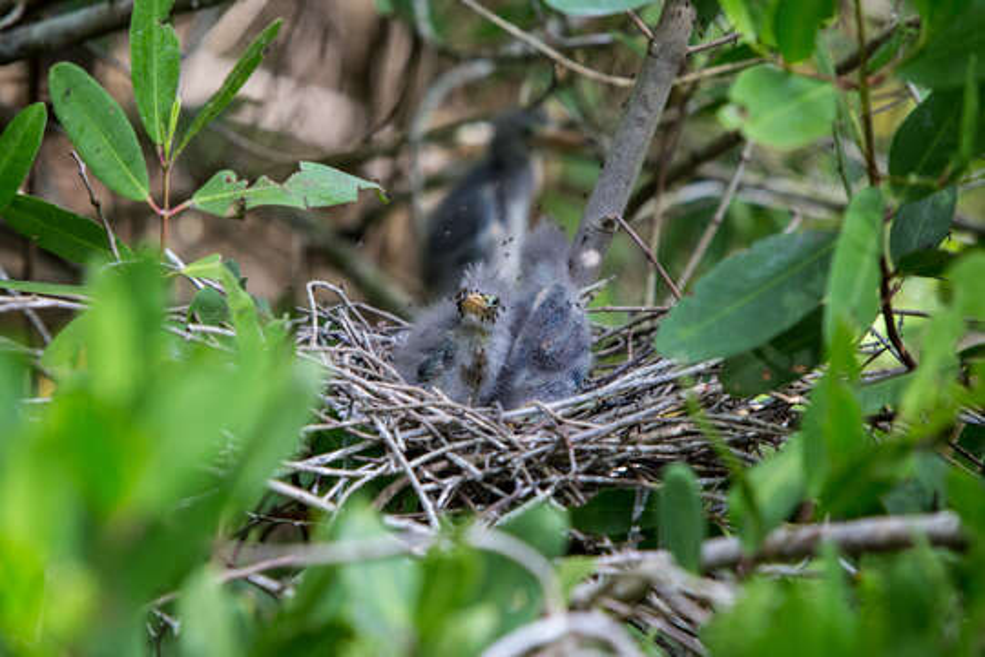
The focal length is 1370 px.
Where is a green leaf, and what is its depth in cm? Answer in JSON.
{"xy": [278, 194], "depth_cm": 79.4}
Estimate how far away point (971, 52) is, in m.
0.62
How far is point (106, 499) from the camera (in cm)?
47.6
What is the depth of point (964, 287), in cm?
55.9
